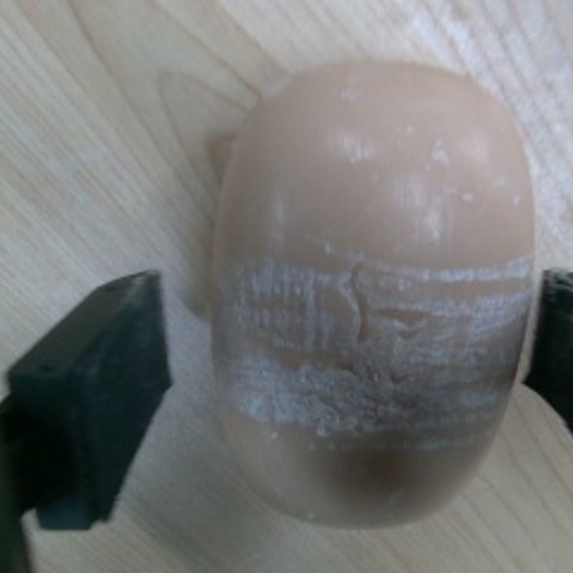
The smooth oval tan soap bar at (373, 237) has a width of 5 cm.
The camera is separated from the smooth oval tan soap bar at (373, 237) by 7 cm.
